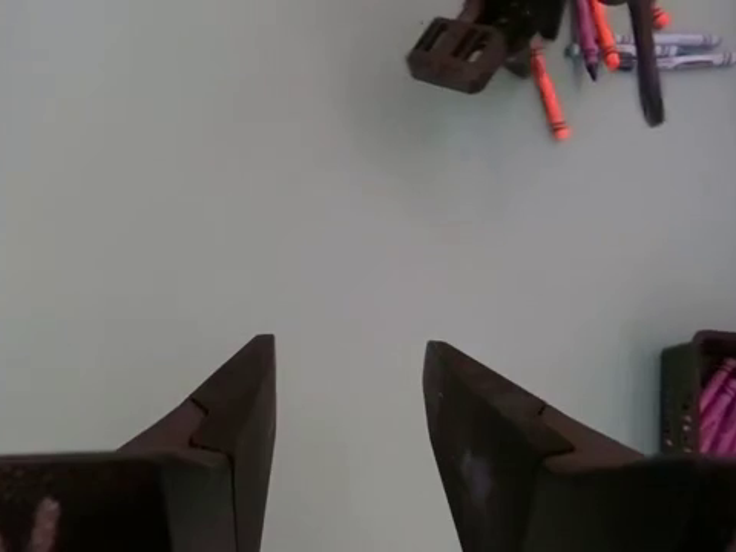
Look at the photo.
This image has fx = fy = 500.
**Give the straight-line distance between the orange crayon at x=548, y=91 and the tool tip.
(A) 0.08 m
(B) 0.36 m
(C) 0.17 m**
B

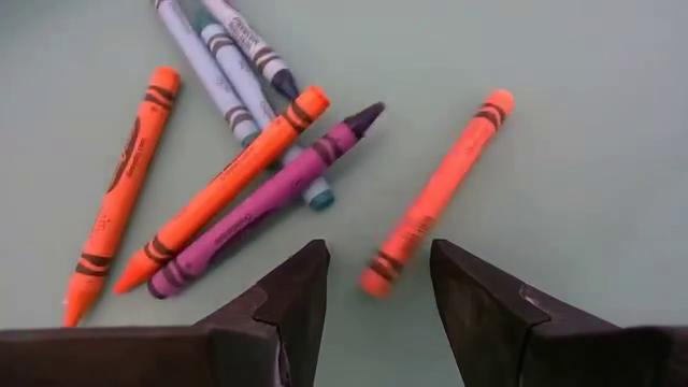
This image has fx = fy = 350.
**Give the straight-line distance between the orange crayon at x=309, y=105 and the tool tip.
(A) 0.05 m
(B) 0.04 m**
A

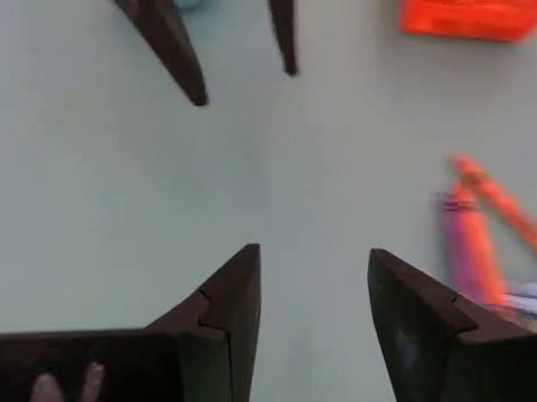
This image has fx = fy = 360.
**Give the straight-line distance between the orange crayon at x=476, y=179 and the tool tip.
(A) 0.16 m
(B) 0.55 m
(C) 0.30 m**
A

